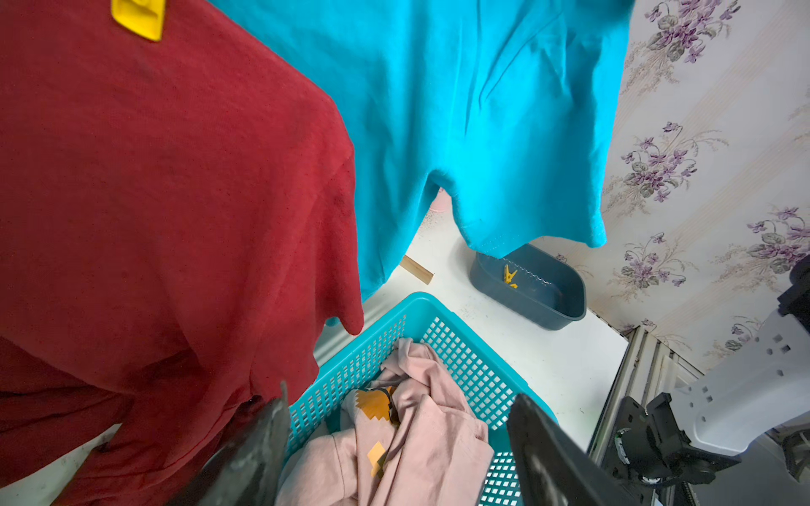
- Please estimate the fingertips' distance from the basket at (420, 318). Give it in centimetres.
- Approx. 36.8cm
